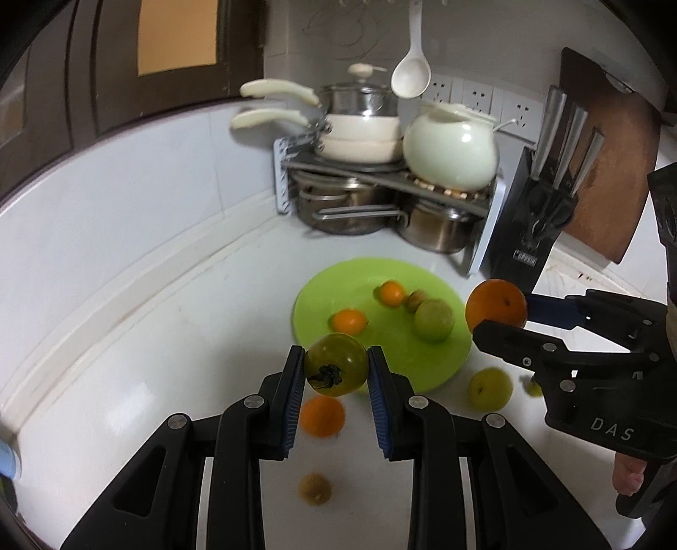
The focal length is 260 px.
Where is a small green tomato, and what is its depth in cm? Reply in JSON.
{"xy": [336, 363], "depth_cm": 10.4}
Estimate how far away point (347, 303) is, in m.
0.337
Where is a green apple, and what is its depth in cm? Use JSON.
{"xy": [433, 320], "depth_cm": 27.2}
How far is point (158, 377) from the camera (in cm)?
24.1
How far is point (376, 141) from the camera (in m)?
0.372
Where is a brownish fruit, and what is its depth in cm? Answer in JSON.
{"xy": [315, 487], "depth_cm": 15.8}
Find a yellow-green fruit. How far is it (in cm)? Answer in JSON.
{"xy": [489, 389], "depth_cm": 20.5}
